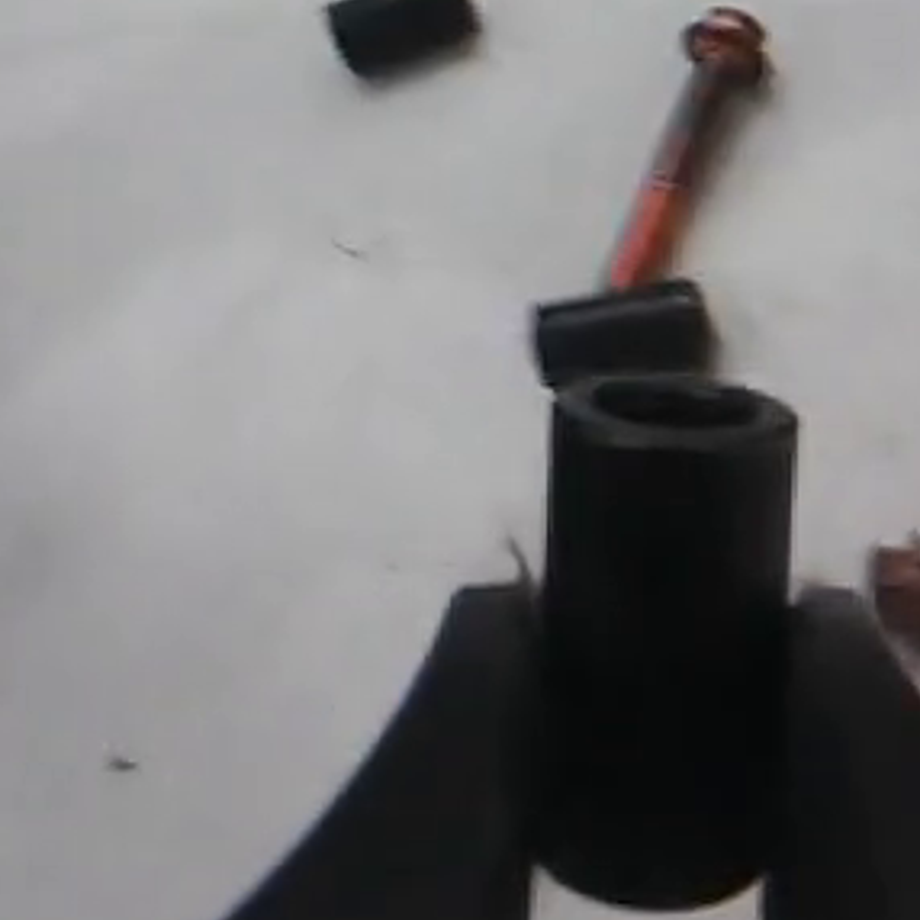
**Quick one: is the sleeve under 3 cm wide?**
yes

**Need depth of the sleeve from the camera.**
10.0 cm

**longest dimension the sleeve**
3.6 cm

